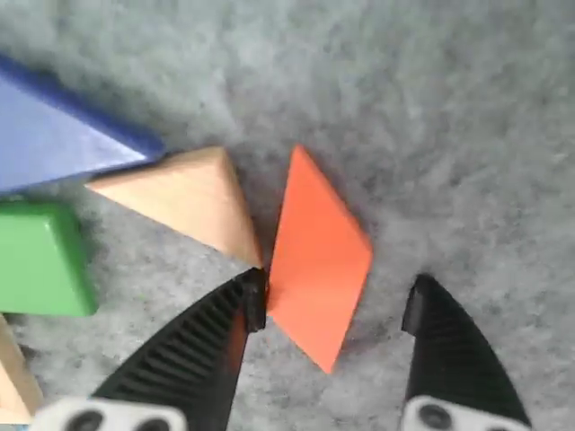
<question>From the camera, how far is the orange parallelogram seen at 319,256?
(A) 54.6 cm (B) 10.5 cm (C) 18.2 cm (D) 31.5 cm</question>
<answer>B</answer>
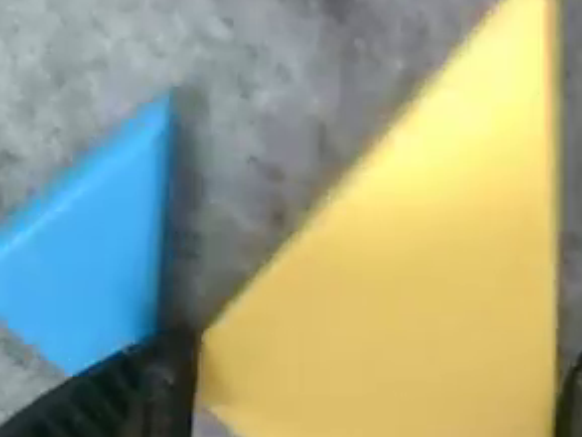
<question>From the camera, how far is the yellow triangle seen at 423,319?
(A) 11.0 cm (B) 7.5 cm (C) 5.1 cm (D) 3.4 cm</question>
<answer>A</answer>
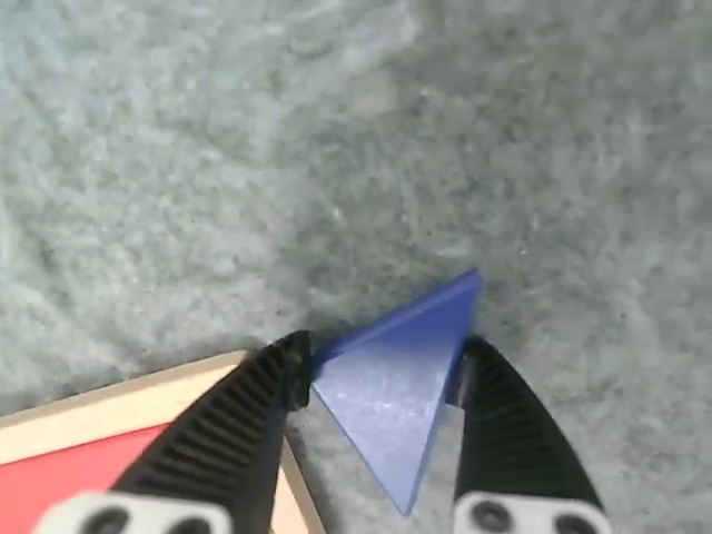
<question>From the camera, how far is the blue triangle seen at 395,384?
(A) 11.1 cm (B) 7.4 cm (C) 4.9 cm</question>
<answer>A</answer>
